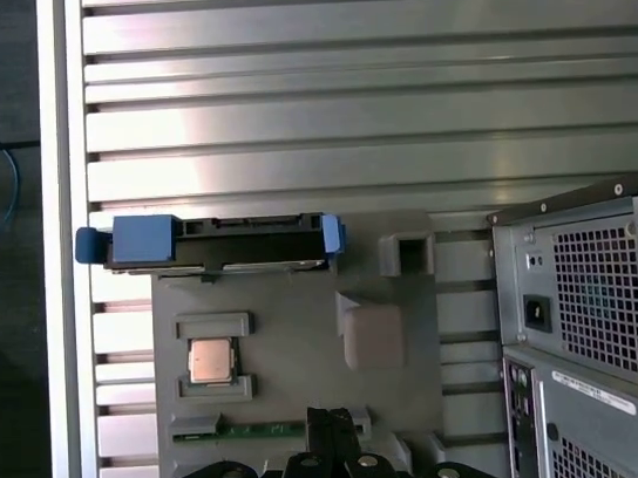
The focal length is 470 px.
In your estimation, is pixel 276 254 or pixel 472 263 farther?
pixel 472 263

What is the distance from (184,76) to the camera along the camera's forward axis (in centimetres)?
36.8

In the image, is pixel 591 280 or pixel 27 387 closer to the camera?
pixel 591 280

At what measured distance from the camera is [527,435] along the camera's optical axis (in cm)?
31.9

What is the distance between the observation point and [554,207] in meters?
0.272

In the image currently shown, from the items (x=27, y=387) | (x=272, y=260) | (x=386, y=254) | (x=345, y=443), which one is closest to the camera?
(x=345, y=443)

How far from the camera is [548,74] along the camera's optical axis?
1.244ft

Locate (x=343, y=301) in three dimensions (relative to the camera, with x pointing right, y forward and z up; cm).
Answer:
(1.7, 33.1, -4.5)

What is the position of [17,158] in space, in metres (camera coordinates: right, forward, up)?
(-0.789, 1.176, 0.210)

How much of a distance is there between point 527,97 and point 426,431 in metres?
0.275

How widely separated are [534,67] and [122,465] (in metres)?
0.453

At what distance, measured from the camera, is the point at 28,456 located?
3.688 feet

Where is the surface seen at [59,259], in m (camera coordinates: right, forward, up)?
(-0.203, 0.353, -0.016)

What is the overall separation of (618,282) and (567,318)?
0.054 meters

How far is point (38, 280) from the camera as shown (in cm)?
115.5

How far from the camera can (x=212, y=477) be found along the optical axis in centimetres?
10.2

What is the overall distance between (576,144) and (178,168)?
0.318 metres

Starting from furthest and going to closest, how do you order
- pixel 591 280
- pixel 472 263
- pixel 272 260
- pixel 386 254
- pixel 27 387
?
pixel 27 387 → pixel 472 263 → pixel 386 254 → pixel 591 280 → pixel 272 260

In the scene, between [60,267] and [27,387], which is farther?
[27,387]

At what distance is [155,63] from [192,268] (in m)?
0.224

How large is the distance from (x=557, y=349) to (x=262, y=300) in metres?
0.206

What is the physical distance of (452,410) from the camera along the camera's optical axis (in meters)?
0.359

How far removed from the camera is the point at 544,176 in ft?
1.227
